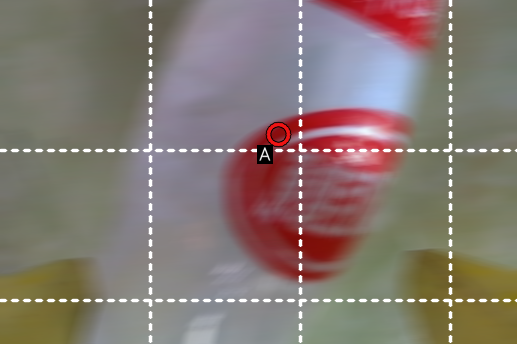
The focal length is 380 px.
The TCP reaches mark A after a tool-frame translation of 0.2in to the right, 1.7in up and 0.4in back.
